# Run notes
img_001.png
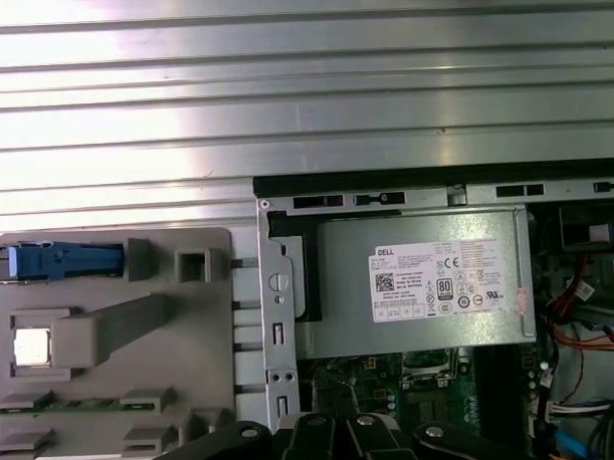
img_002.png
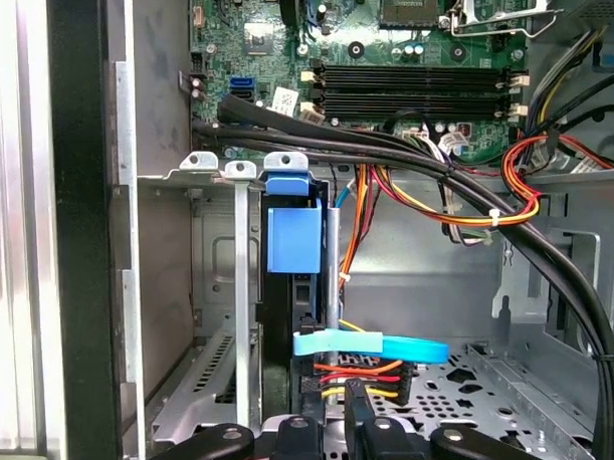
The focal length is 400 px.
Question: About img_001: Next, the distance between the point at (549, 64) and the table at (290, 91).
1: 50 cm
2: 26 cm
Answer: 2

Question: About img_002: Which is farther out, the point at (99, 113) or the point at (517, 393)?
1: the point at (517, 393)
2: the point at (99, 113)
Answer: 1

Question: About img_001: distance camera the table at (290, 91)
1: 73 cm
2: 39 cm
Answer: 2

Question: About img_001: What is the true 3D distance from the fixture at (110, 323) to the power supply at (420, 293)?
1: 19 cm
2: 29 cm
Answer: 1

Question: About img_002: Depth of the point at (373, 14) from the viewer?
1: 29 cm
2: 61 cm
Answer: 1

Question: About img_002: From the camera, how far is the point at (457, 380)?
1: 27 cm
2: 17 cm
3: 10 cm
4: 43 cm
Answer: 1

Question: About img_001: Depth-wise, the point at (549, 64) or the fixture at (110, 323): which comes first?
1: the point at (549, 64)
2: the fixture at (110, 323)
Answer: 2

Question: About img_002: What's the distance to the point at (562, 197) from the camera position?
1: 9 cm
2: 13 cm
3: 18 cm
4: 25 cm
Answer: 4

